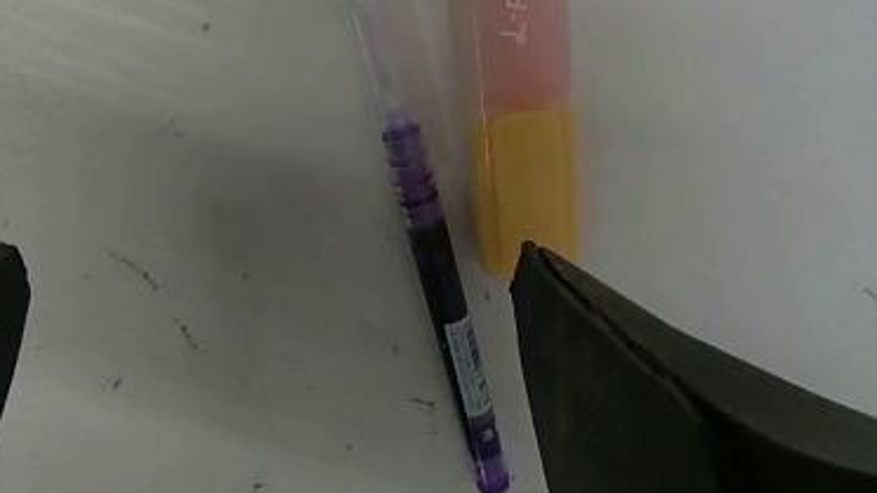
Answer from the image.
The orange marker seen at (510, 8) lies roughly 3.3 inches from the fingertips.
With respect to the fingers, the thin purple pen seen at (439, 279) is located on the right.
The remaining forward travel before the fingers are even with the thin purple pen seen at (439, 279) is 1.5 inches.
